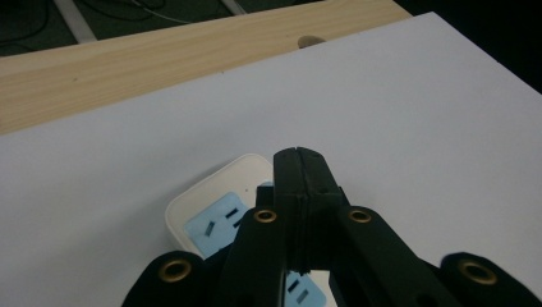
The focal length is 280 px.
Depth to the point at <31, 40>, please. Tell me briefly. Answer: Looks like 1091 mm.
How far from the camera would you say the point at <90, 117> is? Tell me briefly. Answer: About 195 mm.
I'm trying to tell which is farther from the camera, the point at <198, 108> or the point at <113, 33>. Tell me briefly. Answer: The point at <113, 33>.
What is the distance between the camera and the point at <192, 17>? Tell me briefly. Answer: I'd estimate 1391 mm.
How far from the camera would you say the point at <302, 22> is? Tell me briefly. Answer: I'd estimate 374 mm.
What is the depth value of the point at <91, 94>? Tell me briefly. Answer: Depth: 230 mm.
